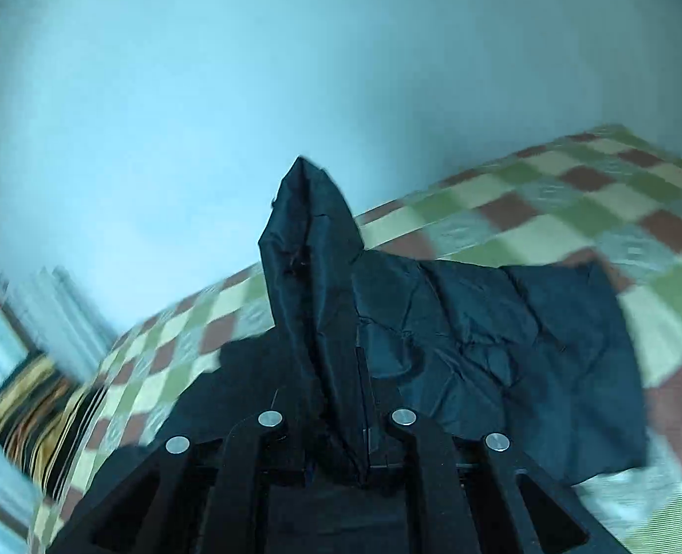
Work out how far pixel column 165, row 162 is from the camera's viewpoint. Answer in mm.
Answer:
639 millimetres.
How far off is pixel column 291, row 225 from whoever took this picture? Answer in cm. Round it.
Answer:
15 centimetres.
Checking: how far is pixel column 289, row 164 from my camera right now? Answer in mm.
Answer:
655 millimetres.
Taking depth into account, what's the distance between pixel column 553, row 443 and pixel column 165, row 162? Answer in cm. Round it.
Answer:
88 centimetres.
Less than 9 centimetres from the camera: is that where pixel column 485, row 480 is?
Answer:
Yes.
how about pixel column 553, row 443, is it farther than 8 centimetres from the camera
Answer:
Yes.
